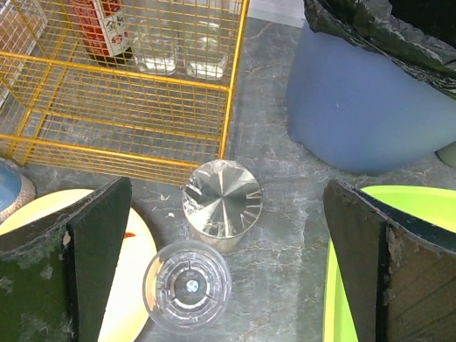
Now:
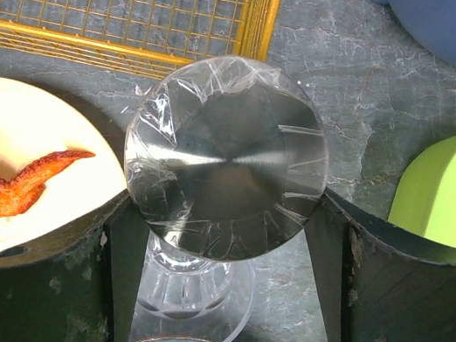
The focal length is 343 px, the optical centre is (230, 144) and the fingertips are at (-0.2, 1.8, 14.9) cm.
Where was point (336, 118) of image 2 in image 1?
[283, 208]
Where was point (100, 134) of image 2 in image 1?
[142, 219]
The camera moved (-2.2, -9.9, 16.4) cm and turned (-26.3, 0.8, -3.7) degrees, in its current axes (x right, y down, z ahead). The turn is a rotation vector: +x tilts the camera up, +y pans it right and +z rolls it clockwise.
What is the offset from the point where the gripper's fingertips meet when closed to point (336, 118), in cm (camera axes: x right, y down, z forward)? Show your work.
Same point in image 1: (283, 208)
Lens distortion: small
Corrected for the turn = (283, 208) rotated by (26.3, -0.8, 3.7) degrees = (280, 51)
Disparity in y = 51 - 118 = -67 px
Pixels from centre = 51 - 144 = -93 px
Depth = (focal length * move down - pixels from centre * move ahead) / disparity = (343 * (-9.9) - (-93) * 16.4) / (-67) = (-3395.7 - (-1525.2)) / (-67) = -1870.5 / (-67) = 27.9 cm
Right of the camera = (x - centre x) * depth / focal length = (336 - 230) * 27.9 / 343 = 8.6 cm
Down from the camera = (y - centre y) * depth / focal length = (118 - 144) * 27.9 / 343 = -2.1 cm
Offset = (right, down, depth) - fingertips = (8.6, -2.1, 27.9) - (-0.2, 1.8, 14.9) = (8.8, -3.9, 13.0) cm
Would closing now pinch that exact spot? no
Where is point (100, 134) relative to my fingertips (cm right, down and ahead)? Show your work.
Same point in image 1: (142, 219)
Lens distortion: small
Corrected for the turn = (142, 219) rotated by (26.3, -0.8, 3.7) degrees = (136, 53)
Disparity in y = 53 - 134 = -81 px
Pixels from centre = 53 - 144 = -91 px
Depth = (focal length * move down - pixels from centre * move ahead) / disparity = (343 * (-9.9) - (-91) * 16.4) / (-81) = (-3395.7 - (-1492.4)) / (-81) = -1903.3 / (-81) = 23.5 cm
Right of the camera = (x - centre x) * depth / focal length = (100 - 230) * 23.5 / 343 = -8.9 cm
Down from the camera = (y - centre y) * depth / focal length = (134 - 144) * 23.5 / 343 = -0.7 cm
Offset = (right, down, depth) - fingertips = (-8.9, -0.7, 23.5) - (-0.2, 1.8, 14.9) = (-8.7, -2.5, 8.6) cm
Would closing now pinch that exact spot? no
